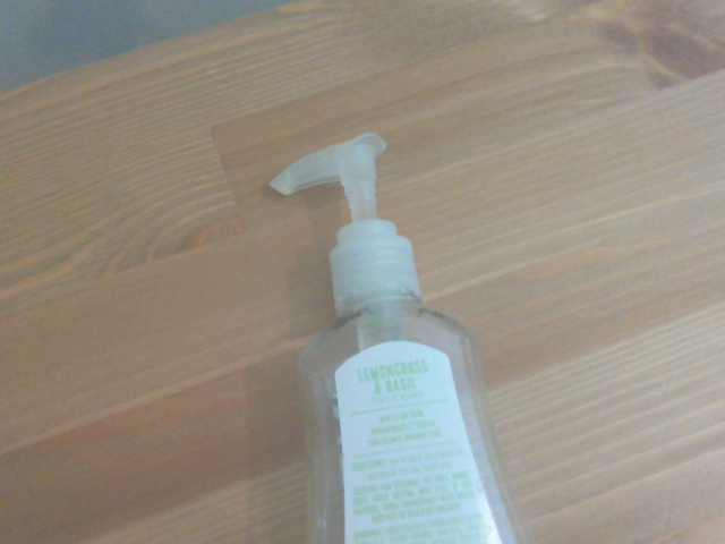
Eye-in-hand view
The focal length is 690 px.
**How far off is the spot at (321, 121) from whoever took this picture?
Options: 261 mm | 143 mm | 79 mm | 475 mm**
261 mm

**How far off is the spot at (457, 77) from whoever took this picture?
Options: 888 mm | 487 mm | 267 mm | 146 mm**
267 mm

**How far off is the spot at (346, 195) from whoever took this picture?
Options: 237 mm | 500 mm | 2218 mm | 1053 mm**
237 mm

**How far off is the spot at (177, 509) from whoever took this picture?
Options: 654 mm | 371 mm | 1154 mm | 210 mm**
210 mm

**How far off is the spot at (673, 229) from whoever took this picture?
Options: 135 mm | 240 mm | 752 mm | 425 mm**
240 mm

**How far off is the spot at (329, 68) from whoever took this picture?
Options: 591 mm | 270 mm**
270 mm

